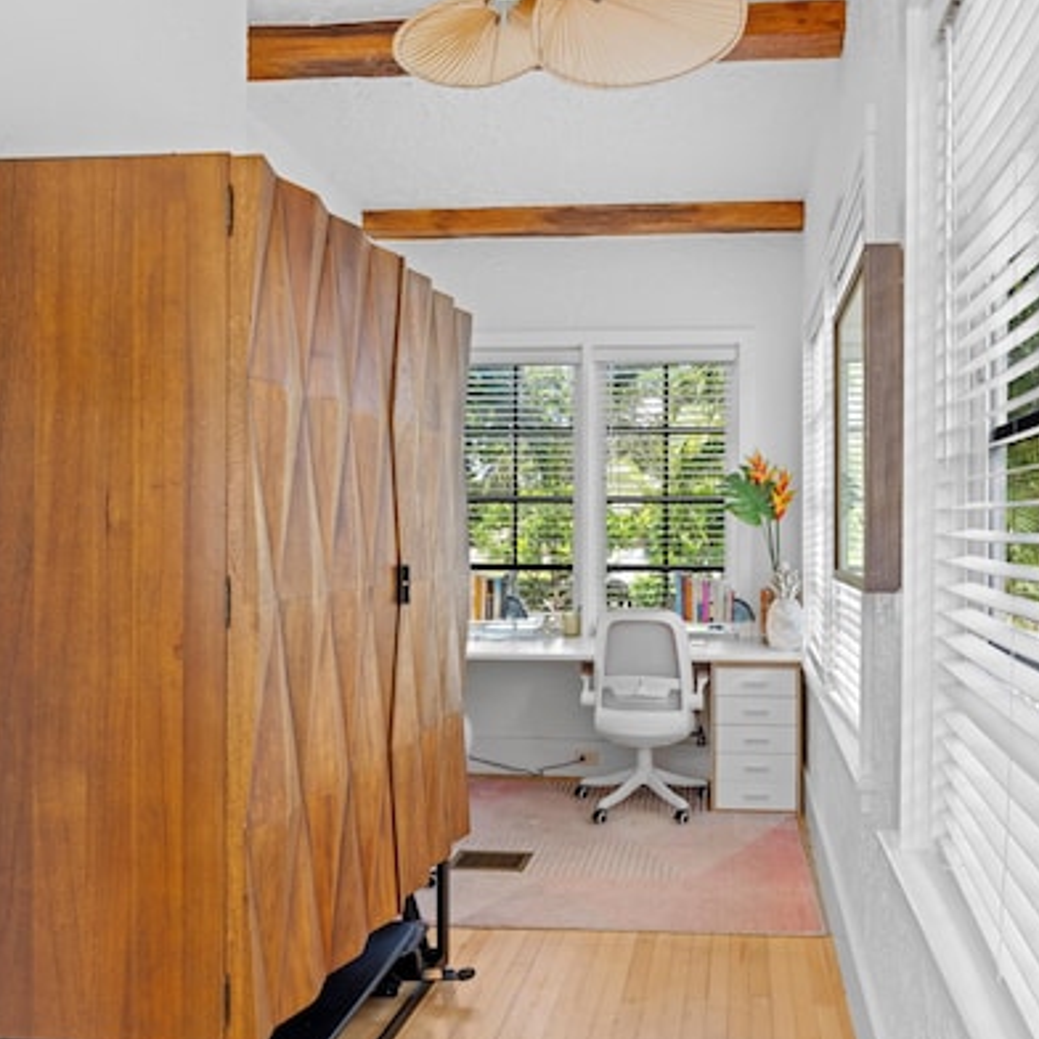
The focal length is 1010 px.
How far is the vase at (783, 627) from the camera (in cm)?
478.1
